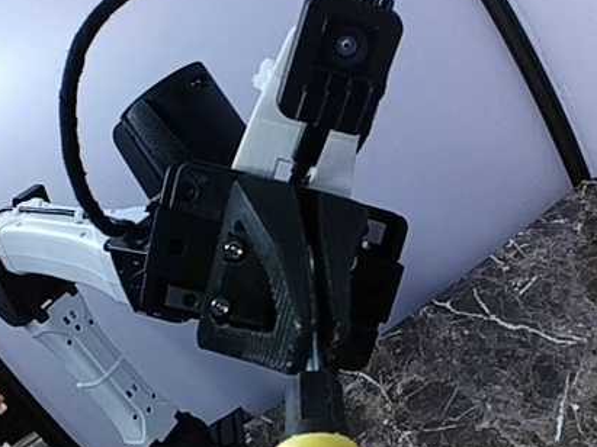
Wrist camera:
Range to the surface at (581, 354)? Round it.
Approximately 46 cm
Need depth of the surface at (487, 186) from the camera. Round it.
Approximately 79 cm
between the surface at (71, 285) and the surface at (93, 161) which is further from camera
The surface at (93, 161)
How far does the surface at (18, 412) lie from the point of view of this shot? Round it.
Approximately 70 cm
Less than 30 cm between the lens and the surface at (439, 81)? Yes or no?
No
